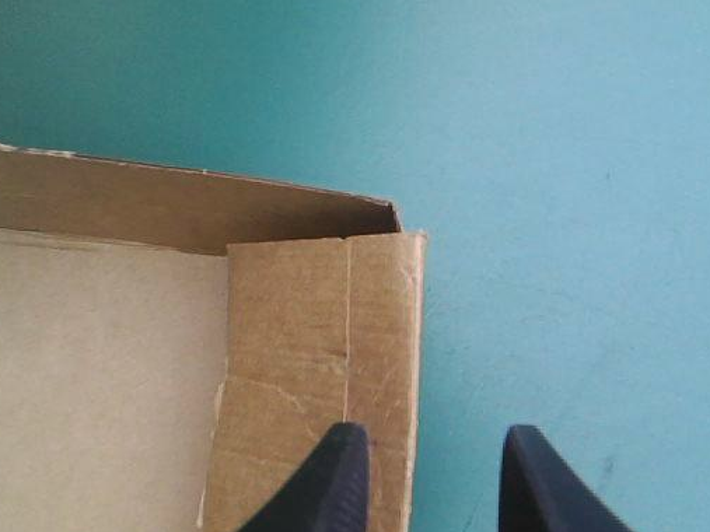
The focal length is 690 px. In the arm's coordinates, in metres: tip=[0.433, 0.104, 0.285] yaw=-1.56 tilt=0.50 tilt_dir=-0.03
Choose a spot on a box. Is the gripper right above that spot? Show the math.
Box: pixel (182, 324)
Spot straight below the gripper: (416, 421)
Error right in the image ≈ -0.102 m
Error up in the image ≈ 0.041 m
Image right, in the arm's axes = (cos(yaw), sin(yaw)) = (cos(-1.56), sin(-1.56)) = (0.011, -1.000)
Image up, in the arm's axes = (-sin(yaw), cos(yaw)) = (1.000, 0.011)
Move = error right × image right + error up × image up = -0.102 × (0.011, -1.000) + 0.041 × (1.000, 0.011) = (0.040, 0.102) m
Goal = tip + move = (0.433, 0.104) + (0.040, 0.102) = (0.473, 0.206) m
Length of the move = √(0.040² + 0.102²) = 0.110 m
Lined up (within 0.02 m)? 0.110 ≥ 0.02, so no
